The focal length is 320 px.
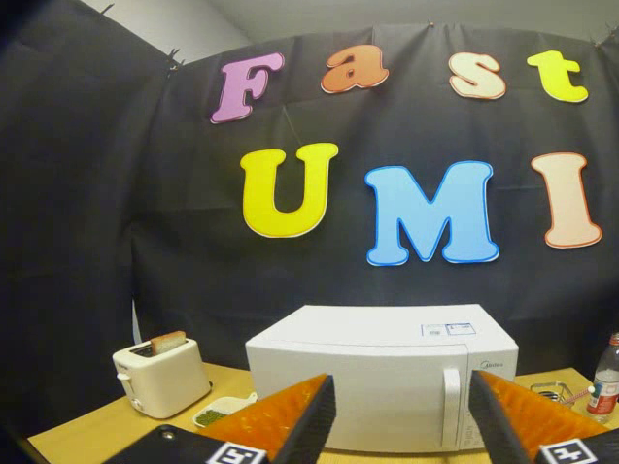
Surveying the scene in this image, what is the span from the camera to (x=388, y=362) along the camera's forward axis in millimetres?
370

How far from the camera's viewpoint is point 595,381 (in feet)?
1.019

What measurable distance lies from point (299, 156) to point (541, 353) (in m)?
0.920

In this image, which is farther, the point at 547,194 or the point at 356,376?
the point at 547,194

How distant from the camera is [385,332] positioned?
440 mm

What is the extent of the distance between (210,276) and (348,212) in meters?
0.474

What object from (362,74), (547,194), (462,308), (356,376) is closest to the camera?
(356,376)

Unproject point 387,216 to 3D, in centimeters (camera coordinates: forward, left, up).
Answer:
(81.0, -20.0, 4.6)

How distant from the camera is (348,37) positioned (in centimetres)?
96.1

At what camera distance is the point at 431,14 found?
4.203 ft

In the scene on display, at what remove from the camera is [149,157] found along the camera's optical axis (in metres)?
1.056

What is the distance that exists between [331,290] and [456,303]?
330mm

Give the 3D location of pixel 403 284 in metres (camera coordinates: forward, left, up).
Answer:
(0.774, -0.237, -0.156)

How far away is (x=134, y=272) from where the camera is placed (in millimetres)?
992

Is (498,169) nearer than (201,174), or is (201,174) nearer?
(498,169)

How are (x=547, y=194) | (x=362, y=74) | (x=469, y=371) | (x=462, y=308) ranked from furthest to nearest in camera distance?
(x=362, y=74)
(x=547, y=194)
(x=462, y=308)
(x=469, y=371)

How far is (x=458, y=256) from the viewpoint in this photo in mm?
725

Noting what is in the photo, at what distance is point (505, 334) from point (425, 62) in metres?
0.931

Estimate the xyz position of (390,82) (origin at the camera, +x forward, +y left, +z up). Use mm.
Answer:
(868, -214, 540)

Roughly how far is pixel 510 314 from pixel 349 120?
76.9cm

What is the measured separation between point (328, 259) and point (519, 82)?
845 mm

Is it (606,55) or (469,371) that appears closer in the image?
(469,371)

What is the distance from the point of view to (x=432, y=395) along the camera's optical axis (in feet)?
1.148
